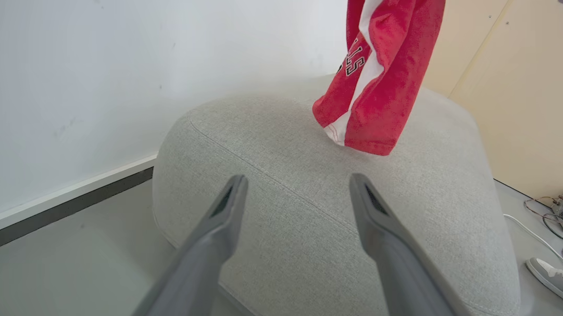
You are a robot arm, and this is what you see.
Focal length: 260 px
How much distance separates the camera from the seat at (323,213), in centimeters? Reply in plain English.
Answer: The distance between the lens and the seat at (323,213) is 30.5 centimeters.
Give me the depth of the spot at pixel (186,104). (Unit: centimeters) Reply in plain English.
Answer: The spot at pixel (186,104) lies at roughly 68.9 centimeters from the camera.
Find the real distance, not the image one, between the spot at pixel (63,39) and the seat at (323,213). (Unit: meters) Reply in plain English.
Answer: A straight line from the spot at pixel (63,39) to the seat at (323,213) would be 0.483 meters long.
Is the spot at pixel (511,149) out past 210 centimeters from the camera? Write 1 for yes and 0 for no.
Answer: 0
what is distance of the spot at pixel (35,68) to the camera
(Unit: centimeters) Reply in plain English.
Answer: The camera is separated from the spot at pixel (35,68) by 39.3 centimeters.
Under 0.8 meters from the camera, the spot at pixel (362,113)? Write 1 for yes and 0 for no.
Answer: 1
